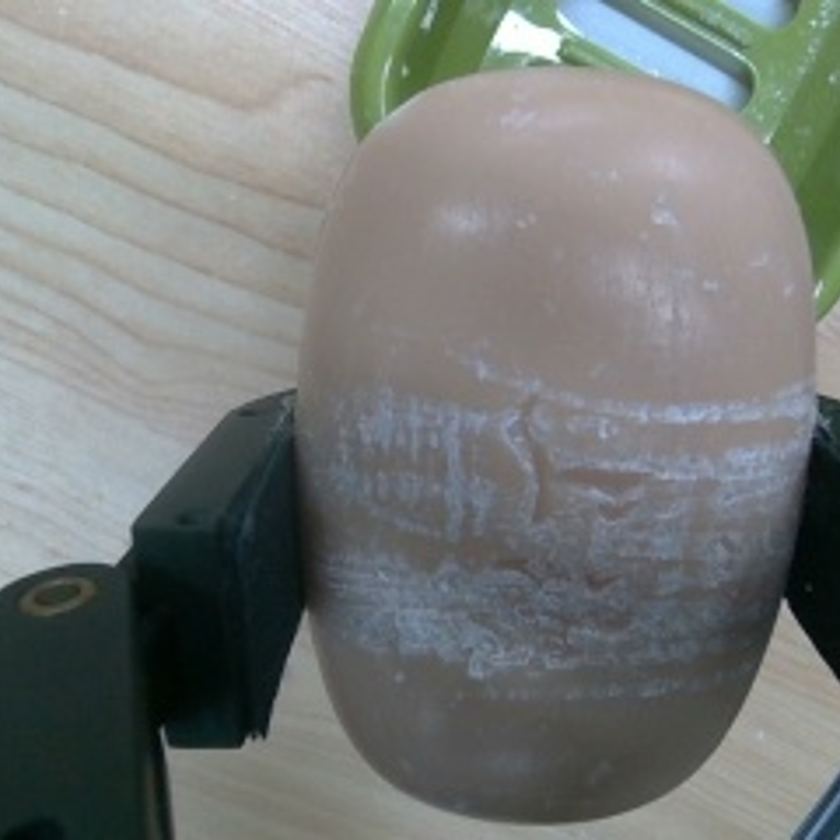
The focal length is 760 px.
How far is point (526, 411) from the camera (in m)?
0.070
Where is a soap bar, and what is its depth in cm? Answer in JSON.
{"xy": [554, 397], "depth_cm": 7.0}
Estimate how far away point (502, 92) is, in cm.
7.1
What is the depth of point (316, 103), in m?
0.147
